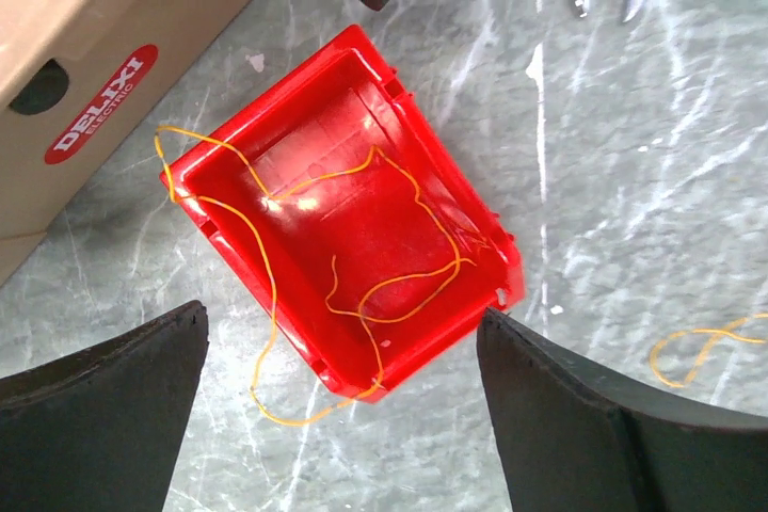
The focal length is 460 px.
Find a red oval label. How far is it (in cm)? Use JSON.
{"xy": [134, 68], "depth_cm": 22.2}
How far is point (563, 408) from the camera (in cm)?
8.5
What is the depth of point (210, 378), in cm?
32.0
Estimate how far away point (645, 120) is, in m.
0.302
